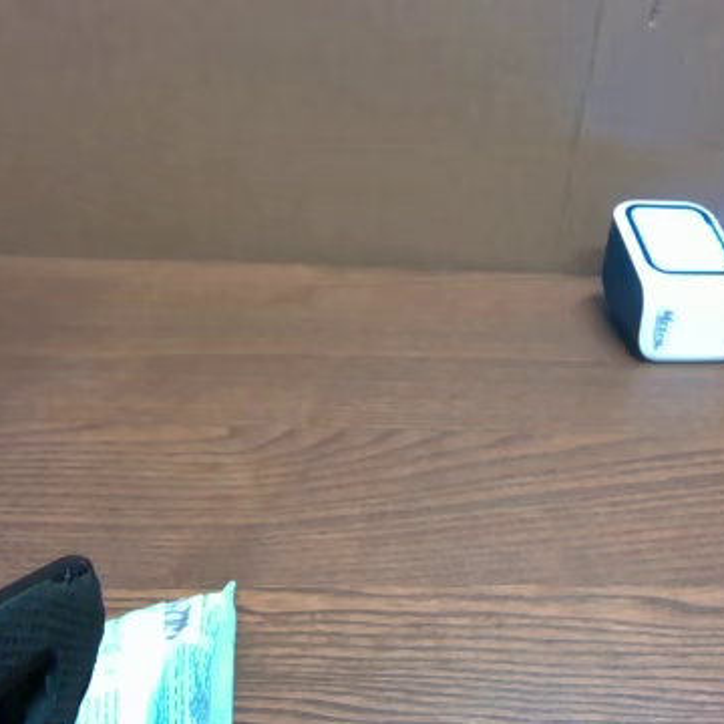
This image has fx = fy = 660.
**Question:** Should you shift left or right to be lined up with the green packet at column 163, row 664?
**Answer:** left

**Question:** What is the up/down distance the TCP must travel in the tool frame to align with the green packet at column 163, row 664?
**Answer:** 124mm down

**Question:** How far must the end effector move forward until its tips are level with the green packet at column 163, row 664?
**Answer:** 88mm

